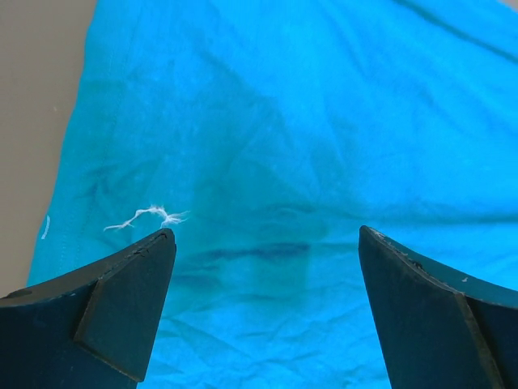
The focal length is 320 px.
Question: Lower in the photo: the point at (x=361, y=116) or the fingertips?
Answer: The fingertips

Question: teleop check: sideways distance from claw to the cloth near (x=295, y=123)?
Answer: Right: 1.7 centimetres

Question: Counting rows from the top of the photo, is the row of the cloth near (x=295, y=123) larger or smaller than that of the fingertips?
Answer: Smaller

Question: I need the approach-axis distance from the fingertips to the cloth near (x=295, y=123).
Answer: Around 6.7 centimetres

